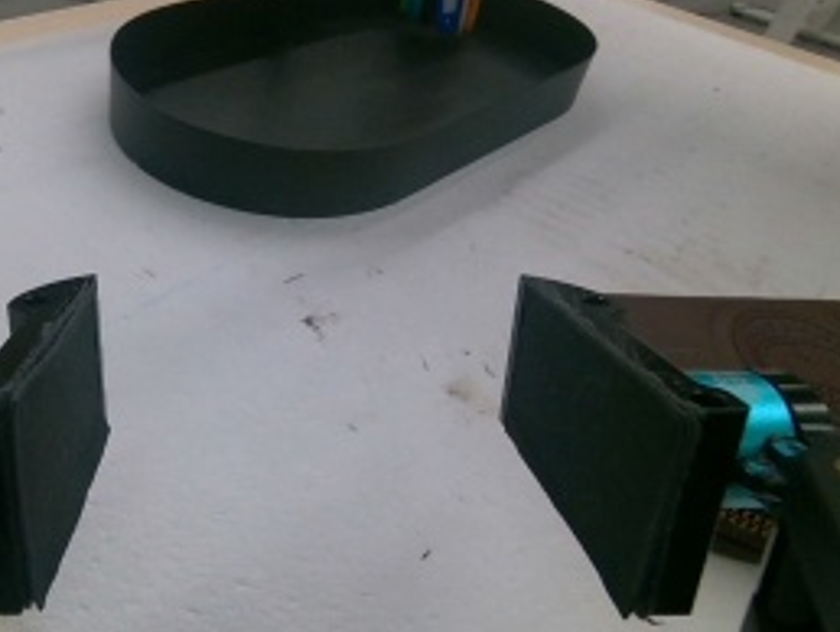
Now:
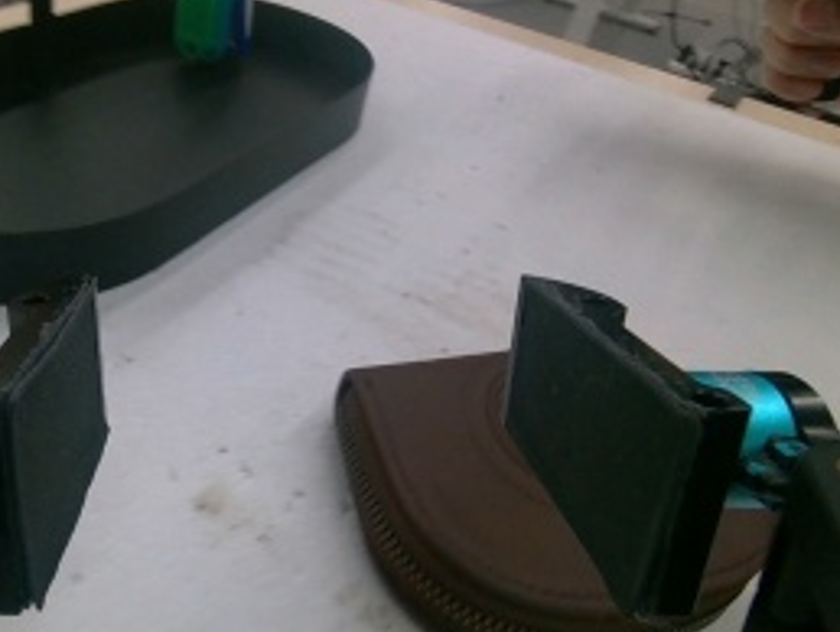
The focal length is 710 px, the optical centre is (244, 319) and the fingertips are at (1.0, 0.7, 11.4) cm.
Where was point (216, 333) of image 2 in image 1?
[454, 261]
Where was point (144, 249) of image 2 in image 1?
[392, 181]
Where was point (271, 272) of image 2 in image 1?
[499, 217]
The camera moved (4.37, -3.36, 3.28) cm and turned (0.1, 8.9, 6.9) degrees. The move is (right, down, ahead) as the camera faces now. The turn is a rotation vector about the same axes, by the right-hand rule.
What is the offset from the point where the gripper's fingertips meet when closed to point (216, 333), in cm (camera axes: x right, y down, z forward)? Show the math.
Same point in image 1: (454, 261)
Lens distortion: small
Corrected for the turn = (454, 261) rotated by (-0.1, -8.9, -6.9) degrees = (331, 247)
Shift in x = 331 - 216 = 115 px
Pixels from centre = 331 - 244 = 87 px
Depth = (focal length · move right - pixels from centre · move ahead) / shift = (710 · 4.37 - 87 · 3.28) / 115 = (3102.7 - 285.36) / 115 = 2817.34 / 115 = 24.5 cm
Right of the camera = (x - centre x) · depth / focal length = (216 - 244) · 24.5 / 710 = -1.0 cm
Down from the camera = (y - centre y) · depth / focal length = (333 - 319) · 24.5 / 710 = 0.5 cm
From the fingertips = (right, down, depth) - fingertips = (-1.0, 0.5, 24.5) - (1.0, 0.7, 11.4) = (-2.0, -0.2, 13.1) cm
Between the fingers? no
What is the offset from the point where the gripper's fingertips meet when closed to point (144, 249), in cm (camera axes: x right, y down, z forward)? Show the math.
Same point in image 1: (392, 181)
Lens distortion: small
Corrected for the turn = (392, 181) rotated by (-0.1, -8.9, -6.9) degrees = (263, 175)
Shift in x = 263 - 144 = 119 px
Pixels from centre = 263 - 244 = 19 px
Depth = (focal length · move right - pixels from centre · move ahead) / shift = (710 · 4.37 - 19 · 3.28) / 119 = (3102.7 - 62.32) / 119 = 3040.38 / 119 = 25.5 cm
Right of the camera = (x - centre x) · depth / focal length = (144 - 244) · 25.5 / 710 = -3.6 cm
Down from the camera = (y - centre y) · depth / focal length = (249 - 319) · 25.5 / 710 = -2.5 cm
From the fingertips = (right, down, depth) - fingertips = (-3.6, -2.5, 25.5) - (1.0, 0.7, 11.4) = (-4.6, -3.2, 14.1) cm
Between the fingers? no
